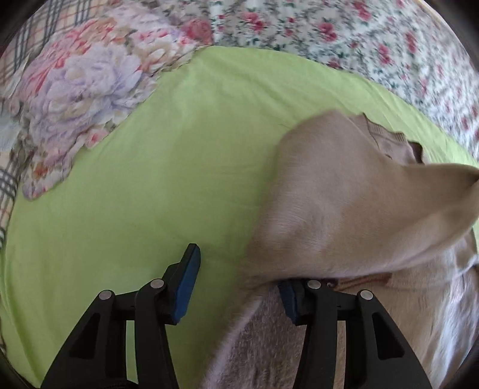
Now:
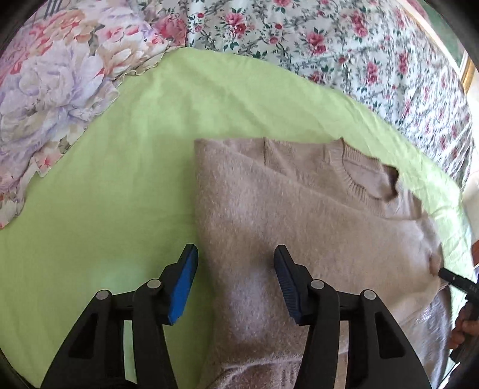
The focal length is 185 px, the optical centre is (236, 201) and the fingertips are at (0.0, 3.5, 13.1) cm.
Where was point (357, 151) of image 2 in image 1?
[379, 126]
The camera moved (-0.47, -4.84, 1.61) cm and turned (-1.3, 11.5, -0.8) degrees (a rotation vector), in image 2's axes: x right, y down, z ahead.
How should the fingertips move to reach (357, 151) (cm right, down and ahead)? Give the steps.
Match in image 1: (379, 126)
Lens distortion: too large to triangulate
Depth by eye ≈ 23.3 cm
Right of the camera ≈ 18.5 cm
Down from the camera ≈ -7.7 cm
From the fingertips = (right, down, depth) - fingertips = (18.5, -7.7, 23.3) - (0.0, 3.5, 13.1) = (18.5, -11.2, 10.2) cm
Would closing now pinch that exact spot? no
